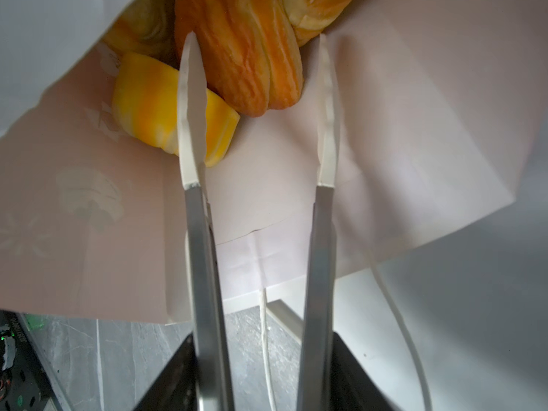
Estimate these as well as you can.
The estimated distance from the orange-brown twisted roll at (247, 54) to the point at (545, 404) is 22.6 cm.
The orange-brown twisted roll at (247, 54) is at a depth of 13.2 cm.
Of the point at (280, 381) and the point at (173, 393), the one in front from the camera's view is the point at (173, 393).
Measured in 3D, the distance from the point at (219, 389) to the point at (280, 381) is 12.8 cm.
